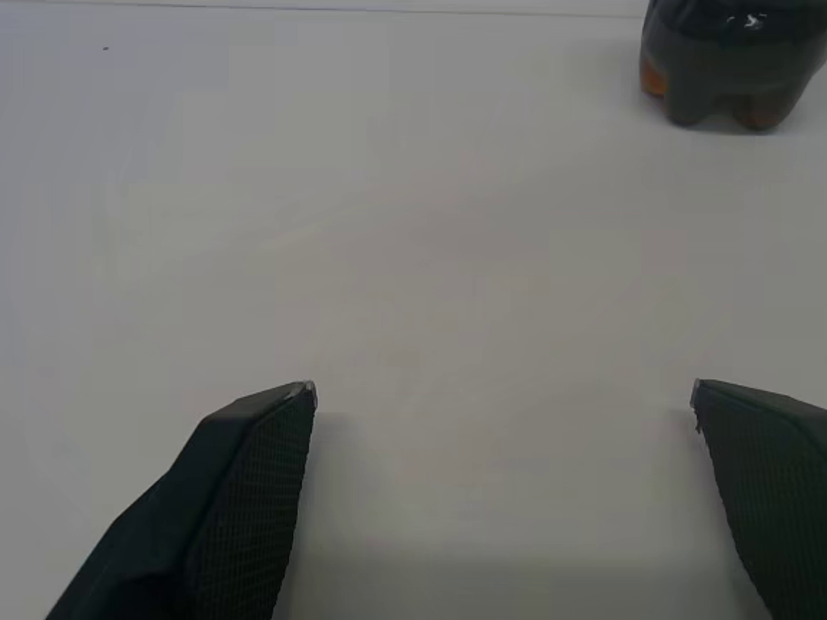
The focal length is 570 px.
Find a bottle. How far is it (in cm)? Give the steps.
Location: (749, 56)
Edge pixels: (641, 65), (821, 65)
Size in the image = 821 - 641 = 180 px
Physical size: about 5.2 cm
Distance = focal length * physical size / size in the image = 570 * 5.2 / 180 = 16.5 cm
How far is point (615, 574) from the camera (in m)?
0.095
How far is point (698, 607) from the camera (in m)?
0.091
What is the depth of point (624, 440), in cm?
11.0
